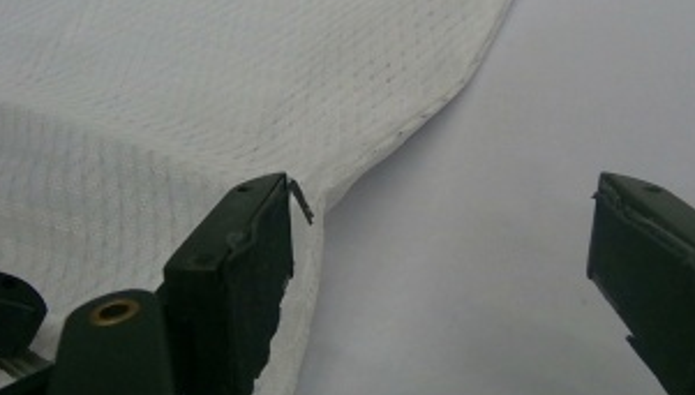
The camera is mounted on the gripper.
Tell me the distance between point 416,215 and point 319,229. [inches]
1.3 in
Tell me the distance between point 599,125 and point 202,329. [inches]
6.4 in
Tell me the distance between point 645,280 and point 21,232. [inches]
8.1 in
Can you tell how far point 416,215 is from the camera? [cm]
17.5 cm
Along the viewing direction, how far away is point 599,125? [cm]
17.9 cm
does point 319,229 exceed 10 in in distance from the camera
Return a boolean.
false
